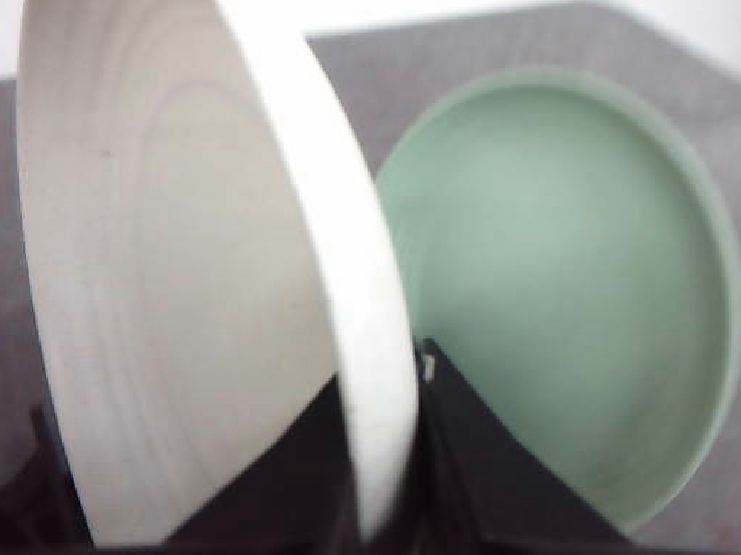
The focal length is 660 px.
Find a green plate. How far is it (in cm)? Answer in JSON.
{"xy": [566, 280], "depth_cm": 30.3}
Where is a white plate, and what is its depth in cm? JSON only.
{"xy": [176, 267], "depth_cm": 19.9}
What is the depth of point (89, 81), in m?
0.200
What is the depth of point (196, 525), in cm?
7.1
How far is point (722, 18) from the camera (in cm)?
111.4
